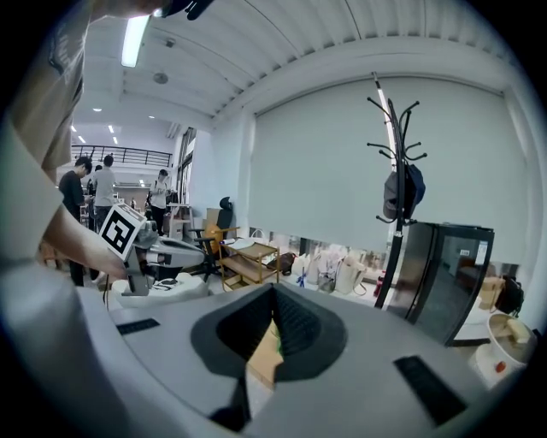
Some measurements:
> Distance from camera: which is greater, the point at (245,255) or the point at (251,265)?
The point at (251,265).
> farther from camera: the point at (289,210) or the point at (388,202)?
The point at (289,210).
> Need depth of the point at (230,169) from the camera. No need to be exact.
1.9 m.
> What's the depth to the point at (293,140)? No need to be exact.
1.4 m.
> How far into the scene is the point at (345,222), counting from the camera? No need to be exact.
1.1 m.
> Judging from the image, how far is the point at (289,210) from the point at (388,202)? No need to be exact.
1.0 m.
